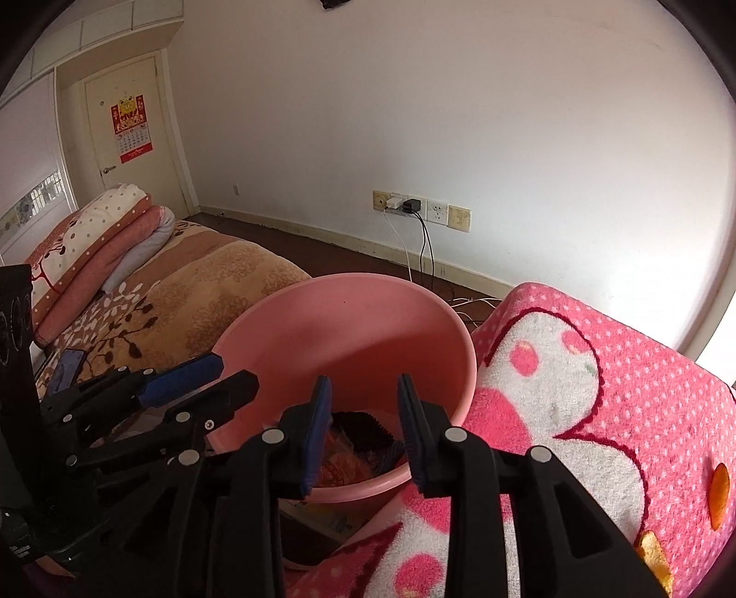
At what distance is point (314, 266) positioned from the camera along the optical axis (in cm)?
134.1

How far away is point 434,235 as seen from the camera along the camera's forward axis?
105.5 cm

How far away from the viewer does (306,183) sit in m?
1.336

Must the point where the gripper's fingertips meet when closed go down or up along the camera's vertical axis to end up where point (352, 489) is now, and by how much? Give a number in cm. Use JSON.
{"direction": "down", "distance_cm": 5.9}

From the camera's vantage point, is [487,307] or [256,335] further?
[487,307]

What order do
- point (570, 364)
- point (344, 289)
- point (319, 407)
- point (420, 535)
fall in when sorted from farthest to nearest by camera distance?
point (344, 289), point (570, 364), point (420, 535), point (319, 407)

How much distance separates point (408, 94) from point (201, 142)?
1.964 meters

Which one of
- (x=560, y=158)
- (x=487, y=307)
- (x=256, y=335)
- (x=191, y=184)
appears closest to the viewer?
(x=256, y=335)

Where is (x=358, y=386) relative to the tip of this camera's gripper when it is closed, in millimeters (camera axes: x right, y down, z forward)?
(-11, 60, 232)

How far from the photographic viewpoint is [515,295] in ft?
0.892

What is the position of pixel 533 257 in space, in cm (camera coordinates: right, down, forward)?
(57.0, -18.6, 83.1)

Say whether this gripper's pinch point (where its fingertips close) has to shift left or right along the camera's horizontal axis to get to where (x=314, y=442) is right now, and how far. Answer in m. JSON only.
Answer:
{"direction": "left", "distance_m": 0.017}

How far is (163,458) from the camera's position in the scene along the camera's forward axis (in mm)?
77

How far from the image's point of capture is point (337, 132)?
1.031m

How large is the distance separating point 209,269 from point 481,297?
94.9 centimetres

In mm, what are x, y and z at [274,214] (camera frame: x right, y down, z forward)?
(-595, -635, 1699)

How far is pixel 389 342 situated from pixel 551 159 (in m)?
0.760

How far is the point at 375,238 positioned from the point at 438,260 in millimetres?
318

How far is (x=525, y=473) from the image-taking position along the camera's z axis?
6.2 centimetres

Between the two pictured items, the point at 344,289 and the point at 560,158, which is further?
the point at 560,158

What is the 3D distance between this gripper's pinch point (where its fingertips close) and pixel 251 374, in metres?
0.061

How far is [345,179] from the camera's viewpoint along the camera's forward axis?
116.9cm

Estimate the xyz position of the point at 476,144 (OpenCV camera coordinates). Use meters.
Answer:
(0.350, -0.531, 0.732)

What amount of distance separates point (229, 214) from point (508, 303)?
2.367 m

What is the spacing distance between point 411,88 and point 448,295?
2.580 ft

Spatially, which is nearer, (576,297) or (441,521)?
(441,521)

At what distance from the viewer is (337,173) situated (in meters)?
1.176
